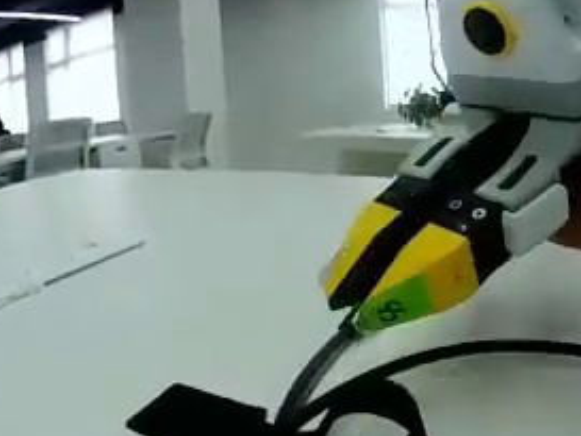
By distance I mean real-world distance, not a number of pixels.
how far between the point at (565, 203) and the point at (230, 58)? 539.4 centimeters.
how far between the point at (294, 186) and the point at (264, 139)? 460.4 centimeters.
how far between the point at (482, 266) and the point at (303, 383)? 8.3 centimeters.
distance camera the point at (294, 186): 65.6 centimeters.
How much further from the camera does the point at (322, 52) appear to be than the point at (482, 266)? 461.3 centimeters.
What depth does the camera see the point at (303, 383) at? 17.2 centimeters.
